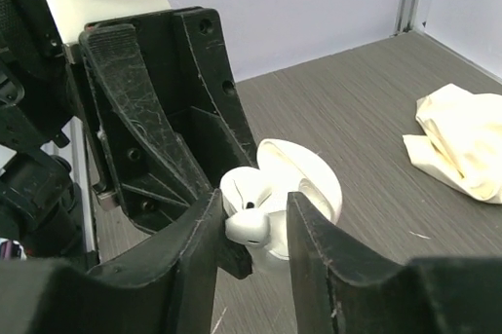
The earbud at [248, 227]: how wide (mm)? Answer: 14 millimeters.
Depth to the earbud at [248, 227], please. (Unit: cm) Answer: 14 centimeters.
